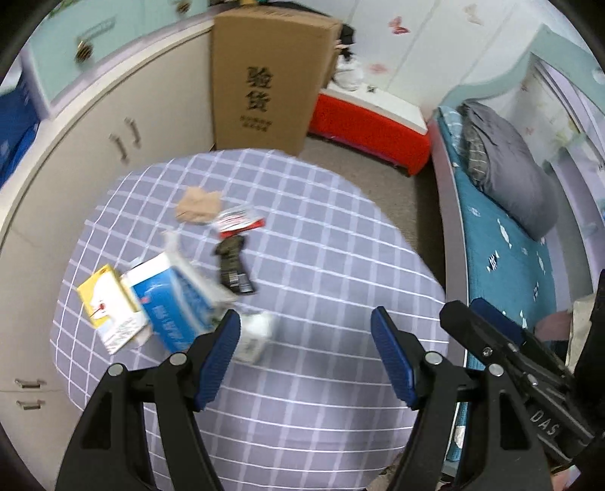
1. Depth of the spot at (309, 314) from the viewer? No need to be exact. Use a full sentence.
From where the picture was taken, the spot at (309, 314) is about 27 cm away.
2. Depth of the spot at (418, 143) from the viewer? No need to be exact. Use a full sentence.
From where the picture was taken, the spot at (418, 143) is about 116 cm away.
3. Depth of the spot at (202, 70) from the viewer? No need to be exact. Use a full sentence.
From where the picture was taken, the spot at (202, 70) is about 64 cm away.
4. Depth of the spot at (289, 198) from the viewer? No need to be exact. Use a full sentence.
From where the picture was taken, the spot at (289, 198) is about 33 cm away.
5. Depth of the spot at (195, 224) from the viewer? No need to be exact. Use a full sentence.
From where the picture was taken, the spot at (195, 224) is about 28 cm away.
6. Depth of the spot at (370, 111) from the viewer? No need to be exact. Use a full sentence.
From where the picture was taken, the spot at (370, 111) is about 109 cm away.
